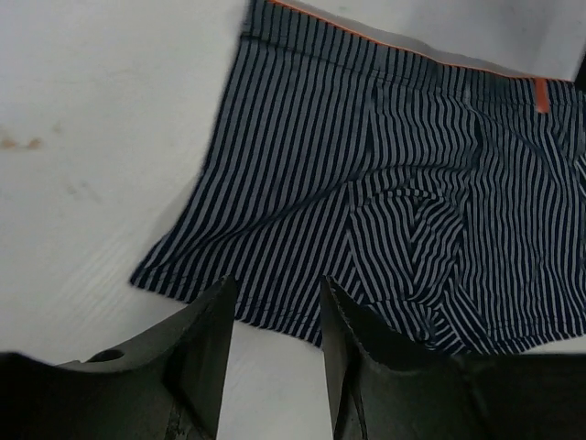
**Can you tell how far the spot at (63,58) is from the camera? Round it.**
21 cm.

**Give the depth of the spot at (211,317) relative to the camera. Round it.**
10 cm.

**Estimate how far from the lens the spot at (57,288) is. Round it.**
21 cm.

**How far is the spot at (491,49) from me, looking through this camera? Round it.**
30 cm.

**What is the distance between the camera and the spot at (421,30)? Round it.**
28 cm.

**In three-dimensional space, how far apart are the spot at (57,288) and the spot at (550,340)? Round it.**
39 cm.

